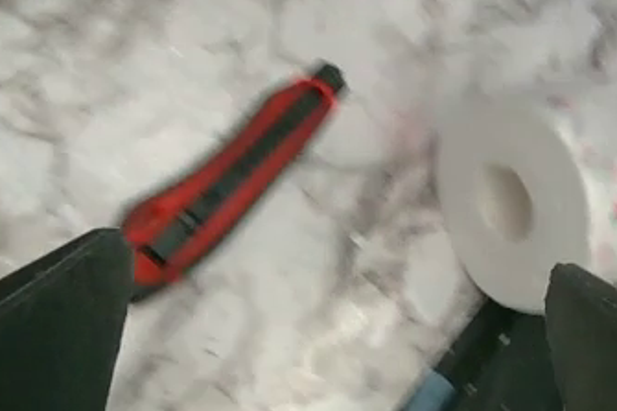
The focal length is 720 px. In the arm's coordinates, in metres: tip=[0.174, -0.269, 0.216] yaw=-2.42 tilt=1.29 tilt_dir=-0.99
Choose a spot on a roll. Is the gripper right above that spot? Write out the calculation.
Roll: pixel (603, 174)
Where the gripper would land: (156, 389)
Gap right in the image ≈ 0.166 m
Gap up in the image ≈ 0.089 m
Image right, in the arm's axes = (cos(yaw), sin(yaw)) = (cos(-2.42), sin(-2.42)) = (-0.751, -0.661)
Image up, in the arm's axes = (-sin(yaw), cos(yaw)) = (0.661, -0.751)
Move = gap right × image right + gap up × image up = 0.166 × (-0.751, -0.661) + 0.089 × (0.661, -0.751) = (-0.066, -0.177) m
Goal = tip + move = (0.174, -0.269) + (-0.066, -0.177) = (0.108, -0.446) m
Distance to move = √((-0.066)² + (-0.177)²) = 0.189 m
Lined up (within 0.02 m)? 0.189 ≥ 0.02, so no
